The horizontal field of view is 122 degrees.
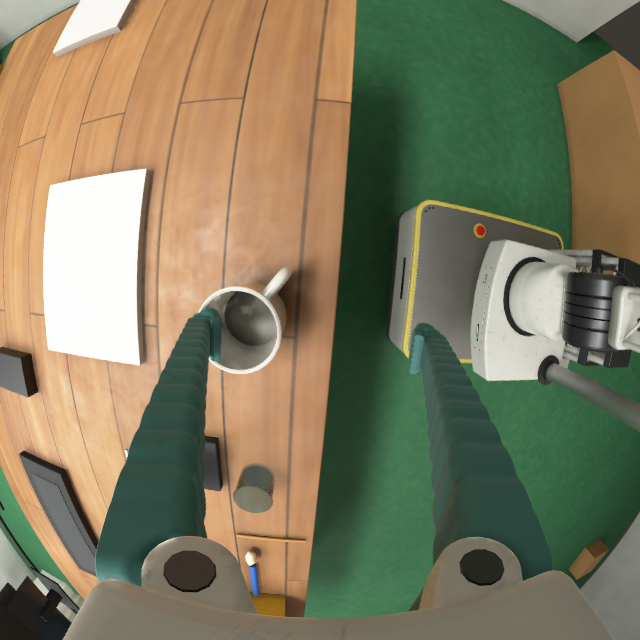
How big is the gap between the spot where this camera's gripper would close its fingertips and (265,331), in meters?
0.107

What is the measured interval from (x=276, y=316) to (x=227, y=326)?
12.1 cm

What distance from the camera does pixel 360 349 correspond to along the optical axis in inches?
47.36

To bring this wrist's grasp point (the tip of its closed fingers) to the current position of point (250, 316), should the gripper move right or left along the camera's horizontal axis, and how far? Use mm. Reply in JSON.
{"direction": "left", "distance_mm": 86}

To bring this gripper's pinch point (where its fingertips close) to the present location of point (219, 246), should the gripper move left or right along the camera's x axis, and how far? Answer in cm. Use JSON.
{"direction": "left", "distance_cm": 12.7}

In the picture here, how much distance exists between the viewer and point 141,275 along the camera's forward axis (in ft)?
1.211

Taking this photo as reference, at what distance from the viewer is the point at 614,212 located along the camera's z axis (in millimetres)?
835

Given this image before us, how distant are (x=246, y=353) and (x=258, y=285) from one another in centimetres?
8.3

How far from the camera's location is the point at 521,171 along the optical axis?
1085 mm

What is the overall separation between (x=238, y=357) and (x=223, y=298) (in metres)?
0.071

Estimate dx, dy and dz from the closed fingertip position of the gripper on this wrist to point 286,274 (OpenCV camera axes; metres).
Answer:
(-0.031, -0.065, 0.001)

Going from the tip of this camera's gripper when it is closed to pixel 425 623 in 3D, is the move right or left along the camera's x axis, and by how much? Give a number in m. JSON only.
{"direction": "right", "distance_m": 0.017}

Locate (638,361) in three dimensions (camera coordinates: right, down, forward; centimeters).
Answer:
(237.0, 30.9, 132.2)

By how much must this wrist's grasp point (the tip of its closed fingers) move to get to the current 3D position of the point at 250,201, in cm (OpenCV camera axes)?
(-8.6, -17.1, 5.9)

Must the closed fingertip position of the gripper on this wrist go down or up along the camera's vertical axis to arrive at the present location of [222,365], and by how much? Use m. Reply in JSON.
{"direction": "down", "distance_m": 0.029}

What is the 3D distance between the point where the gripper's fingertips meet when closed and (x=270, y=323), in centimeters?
10.2

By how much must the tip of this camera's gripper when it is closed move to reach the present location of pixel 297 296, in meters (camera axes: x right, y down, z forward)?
(-0.025, -0.048, 0.083)

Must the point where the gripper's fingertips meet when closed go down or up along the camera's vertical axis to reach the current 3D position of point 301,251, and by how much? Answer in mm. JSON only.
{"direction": "up", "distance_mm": 105}

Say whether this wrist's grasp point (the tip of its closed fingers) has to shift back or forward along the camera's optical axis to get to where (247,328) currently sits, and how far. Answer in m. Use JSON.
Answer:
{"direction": "forward", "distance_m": 0.082}

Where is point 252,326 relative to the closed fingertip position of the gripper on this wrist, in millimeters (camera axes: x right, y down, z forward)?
(-84, -10, 82)
